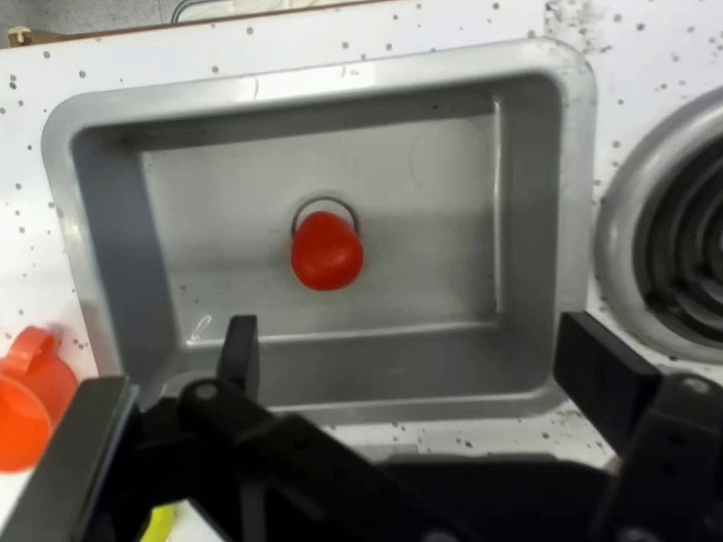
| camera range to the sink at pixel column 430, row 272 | 34.8 centimeters. |
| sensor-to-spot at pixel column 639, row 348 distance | 28.6 centimeters. |
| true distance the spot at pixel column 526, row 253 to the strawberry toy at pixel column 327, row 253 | 10.7 centimeters. |
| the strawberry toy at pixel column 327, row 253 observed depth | 30.2 centimeters. |
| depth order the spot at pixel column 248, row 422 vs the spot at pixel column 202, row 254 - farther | The spot at pixel column 202, row 254. |
